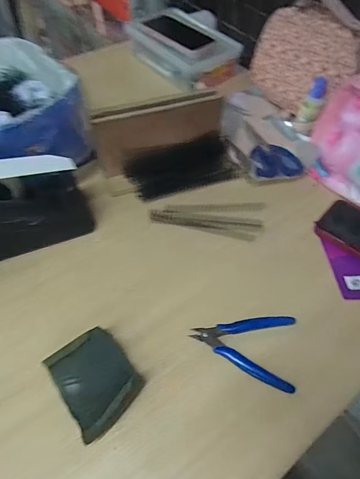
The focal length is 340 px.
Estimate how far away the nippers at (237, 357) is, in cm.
38.2
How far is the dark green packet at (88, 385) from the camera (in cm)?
35.1
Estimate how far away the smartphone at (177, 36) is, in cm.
70.6
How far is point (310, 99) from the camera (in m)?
0.555
